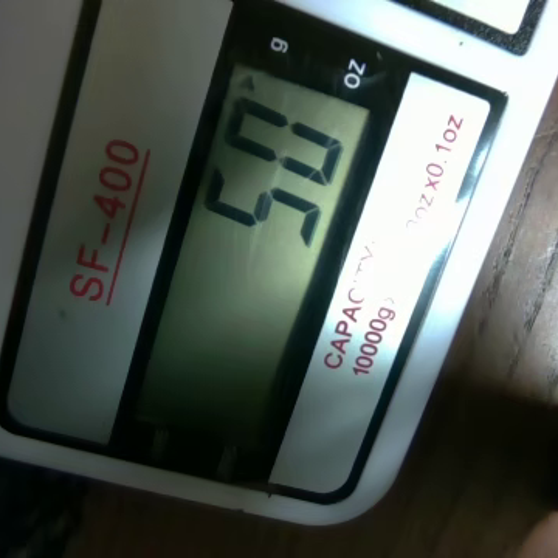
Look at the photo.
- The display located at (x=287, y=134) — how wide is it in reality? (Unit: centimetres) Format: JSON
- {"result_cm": 1.9}
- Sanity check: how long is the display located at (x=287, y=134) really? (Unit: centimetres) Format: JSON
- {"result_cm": 5.3}
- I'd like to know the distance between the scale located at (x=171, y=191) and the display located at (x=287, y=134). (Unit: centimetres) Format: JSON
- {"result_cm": 1.8}
